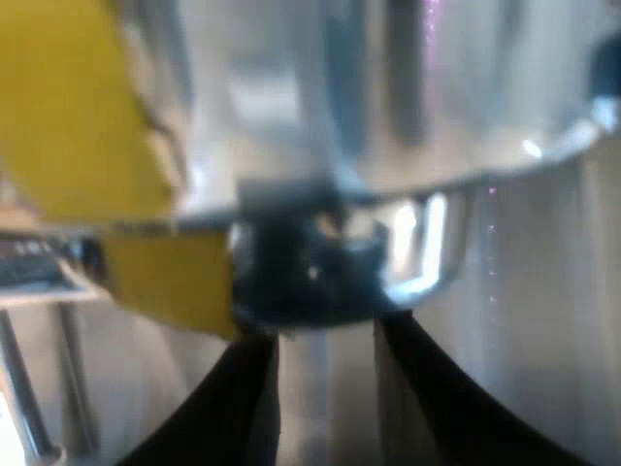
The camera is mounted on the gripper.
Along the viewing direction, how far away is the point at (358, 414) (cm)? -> 18.6 cm.
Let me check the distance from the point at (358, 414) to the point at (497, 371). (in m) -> 0.044 m.
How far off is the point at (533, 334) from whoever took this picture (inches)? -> 7.0 in.
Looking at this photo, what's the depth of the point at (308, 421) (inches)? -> 7.4 in.
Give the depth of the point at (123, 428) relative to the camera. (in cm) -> 19.0 cm.
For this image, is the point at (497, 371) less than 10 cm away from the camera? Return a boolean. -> False
